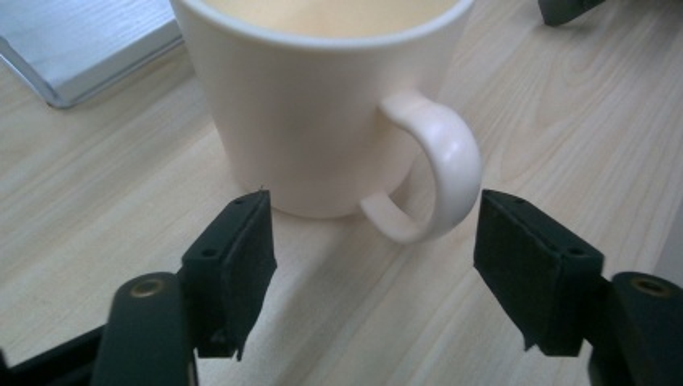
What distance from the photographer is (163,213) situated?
147 mm

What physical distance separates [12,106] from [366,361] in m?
0.198

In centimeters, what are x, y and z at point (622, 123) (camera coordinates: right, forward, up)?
(15.1, 18.6, 3.8)

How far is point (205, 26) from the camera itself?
0.072 metres

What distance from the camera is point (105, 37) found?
0.168 m

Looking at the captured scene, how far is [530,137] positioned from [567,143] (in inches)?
0.76

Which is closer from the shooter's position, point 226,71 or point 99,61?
point 226,71

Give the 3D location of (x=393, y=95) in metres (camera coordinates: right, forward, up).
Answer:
(0.012, 0.083, 0.023)

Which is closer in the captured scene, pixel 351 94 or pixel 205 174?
pixel 351 94

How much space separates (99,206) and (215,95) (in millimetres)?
93

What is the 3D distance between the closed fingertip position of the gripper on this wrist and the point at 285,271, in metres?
0.047

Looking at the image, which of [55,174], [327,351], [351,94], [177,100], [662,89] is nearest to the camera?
[351,94]

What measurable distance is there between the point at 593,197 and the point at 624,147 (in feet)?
0.131

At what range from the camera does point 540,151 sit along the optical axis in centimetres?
17.4

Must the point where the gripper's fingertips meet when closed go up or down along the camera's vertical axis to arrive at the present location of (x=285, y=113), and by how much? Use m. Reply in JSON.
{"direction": "up", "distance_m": 0.027}

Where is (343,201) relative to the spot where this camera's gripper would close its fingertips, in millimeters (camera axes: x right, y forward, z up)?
(-9, 23, 4)

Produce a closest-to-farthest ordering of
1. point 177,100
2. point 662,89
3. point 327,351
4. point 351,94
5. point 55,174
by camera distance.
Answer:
point 351,94, point 327,351, point 55,174, point 177,100, point 662,89

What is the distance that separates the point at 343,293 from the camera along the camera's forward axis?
5.39 inches

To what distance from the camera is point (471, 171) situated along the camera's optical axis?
8.0 centimetres

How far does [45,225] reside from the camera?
0.462ft

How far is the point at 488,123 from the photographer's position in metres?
0.180

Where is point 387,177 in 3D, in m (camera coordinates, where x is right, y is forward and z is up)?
(0.016, 0.125, 0.006)

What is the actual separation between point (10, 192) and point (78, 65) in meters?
0.063

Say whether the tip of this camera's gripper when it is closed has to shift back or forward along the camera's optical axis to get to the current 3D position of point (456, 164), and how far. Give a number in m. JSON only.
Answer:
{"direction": "back", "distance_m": 0.035}

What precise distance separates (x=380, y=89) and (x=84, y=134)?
0.152 meters

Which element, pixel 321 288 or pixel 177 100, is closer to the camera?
pixel 321 288

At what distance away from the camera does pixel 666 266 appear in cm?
15.1
